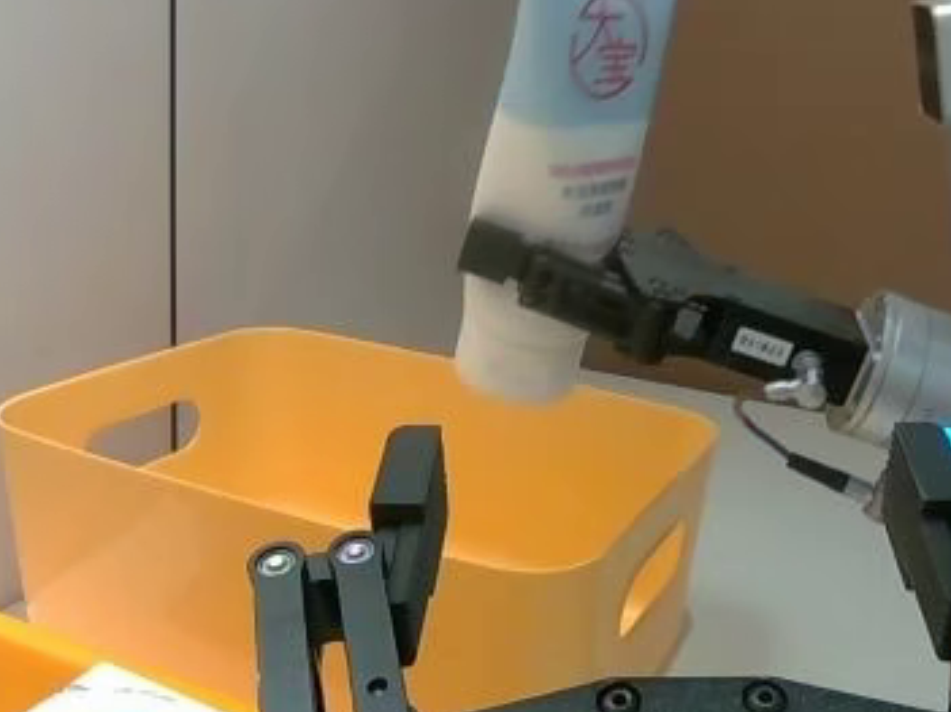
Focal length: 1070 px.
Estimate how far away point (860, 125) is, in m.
0.899
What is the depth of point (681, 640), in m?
0.552
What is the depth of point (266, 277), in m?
0.689
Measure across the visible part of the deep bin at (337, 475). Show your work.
Actual size ≈ 30.6 cm
Opposite edges: (13, 518), (698, 528)
Size in pixels = √((698 − 13)² + (528 − 518)²) = 685 px
